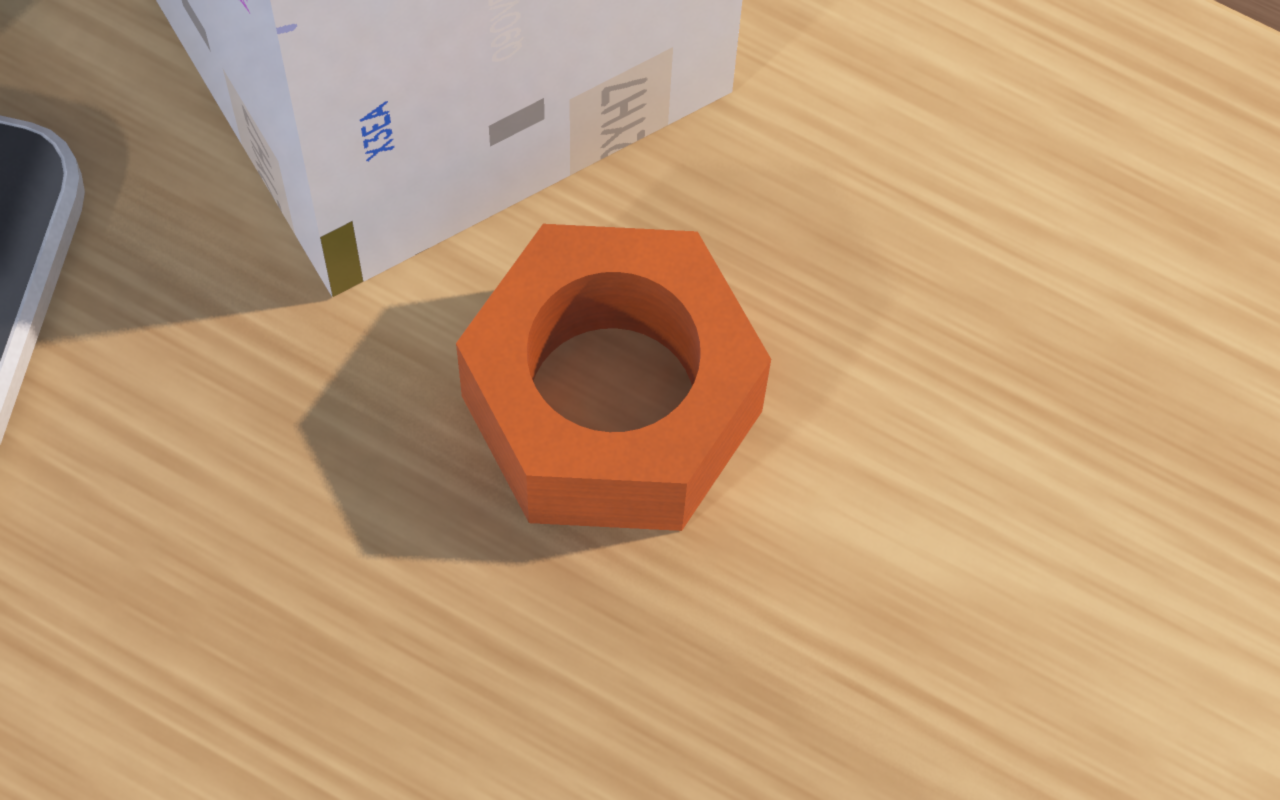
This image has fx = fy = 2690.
(1) I'd like the distance from the camera to the nut at (637, 298).
Solution: 0.391 m.
(2) I'd like the distance from the camera to pixel (50, 592).
Solution: 0.385 m.
(3) I'd like the distance from the camera to pixel (466, 752).
Solution: 0.378 m.
(4) I'd like the distance from the camera to pixel (1141, 239).
Solution: 0.410 m.
